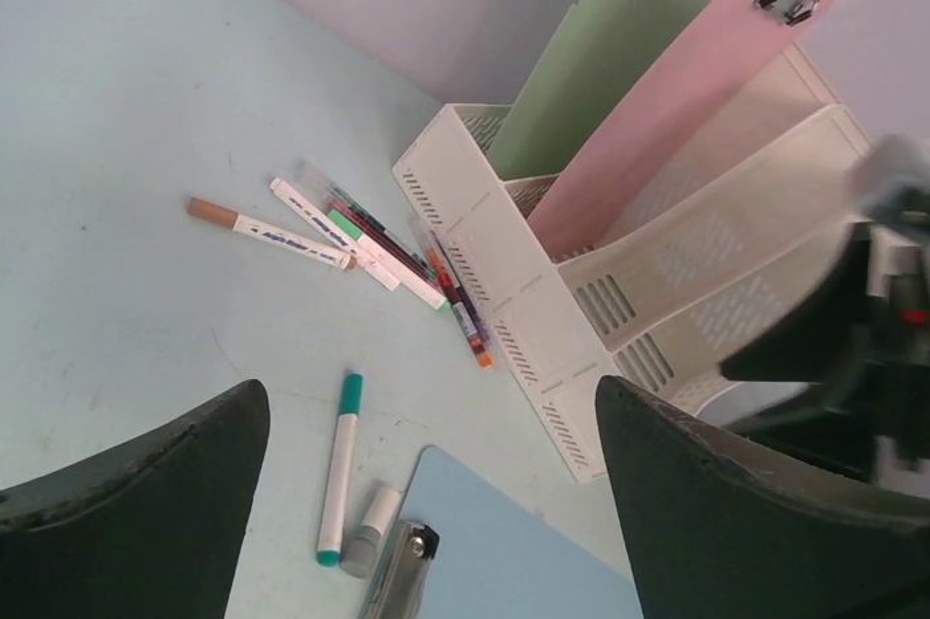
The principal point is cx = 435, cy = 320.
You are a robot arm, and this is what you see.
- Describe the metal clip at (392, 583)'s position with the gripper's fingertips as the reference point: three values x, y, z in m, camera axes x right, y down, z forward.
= [-0.024, 0.138, 0.187]
